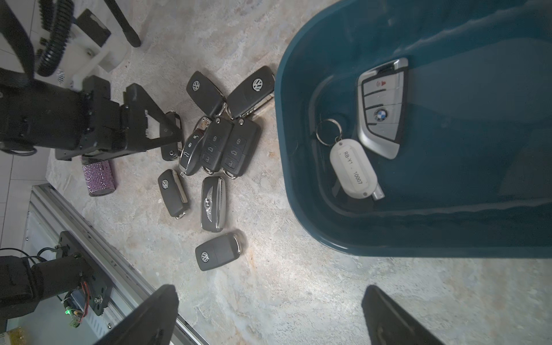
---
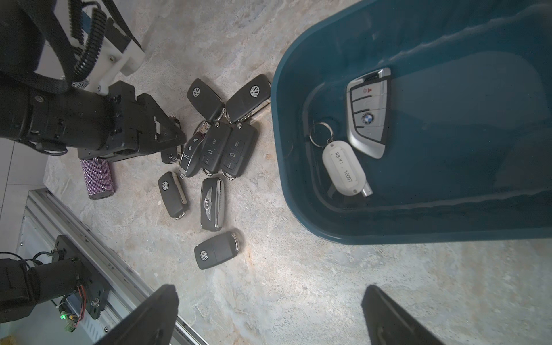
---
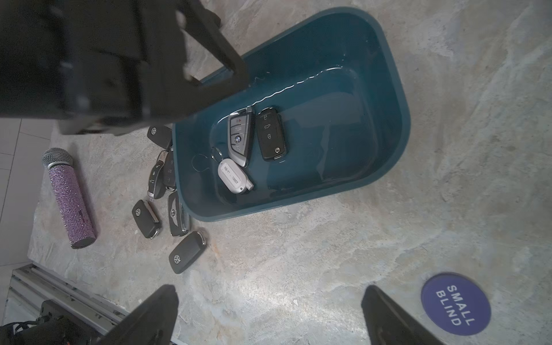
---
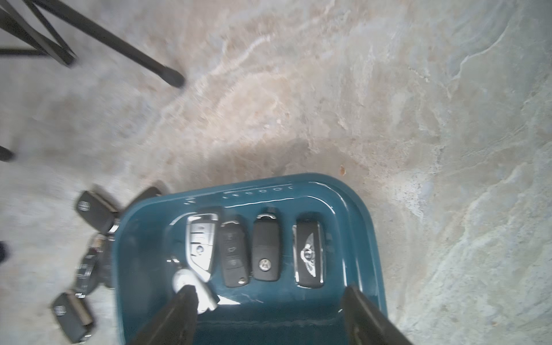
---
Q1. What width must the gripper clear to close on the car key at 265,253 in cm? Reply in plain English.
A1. Around 3.2 centimeters, I'd say.

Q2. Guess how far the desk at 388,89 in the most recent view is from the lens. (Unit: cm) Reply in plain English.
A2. Estimated at 22.1 centimeters.

